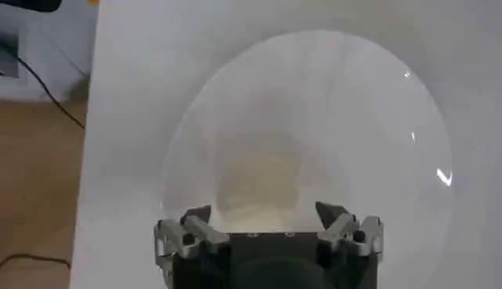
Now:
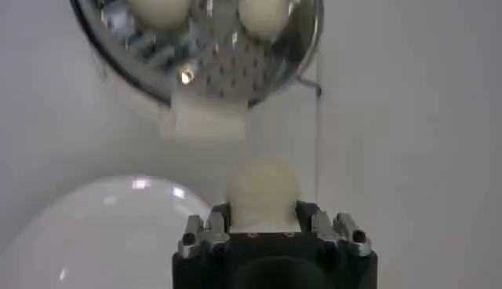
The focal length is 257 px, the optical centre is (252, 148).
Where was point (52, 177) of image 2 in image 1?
[223, 39]
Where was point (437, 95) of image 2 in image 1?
out of view
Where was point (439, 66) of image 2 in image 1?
out of view
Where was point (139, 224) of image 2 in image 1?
[332, 126]
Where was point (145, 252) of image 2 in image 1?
[337, 168]
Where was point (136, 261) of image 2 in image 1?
[325, 179]
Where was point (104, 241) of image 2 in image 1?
[288, 143]
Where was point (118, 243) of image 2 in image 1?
[305, 149]
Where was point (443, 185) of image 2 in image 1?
out of view
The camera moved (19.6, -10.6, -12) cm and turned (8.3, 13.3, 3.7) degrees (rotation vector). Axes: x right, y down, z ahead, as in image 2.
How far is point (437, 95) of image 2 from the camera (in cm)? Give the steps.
In image 1: out of view, so can't triangulate
Depth by eye ≈ 80.8 cm
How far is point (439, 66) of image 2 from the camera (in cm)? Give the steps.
In image 1: out of view, so can't triangulate
Depth by eye ≈ 83.4 cm
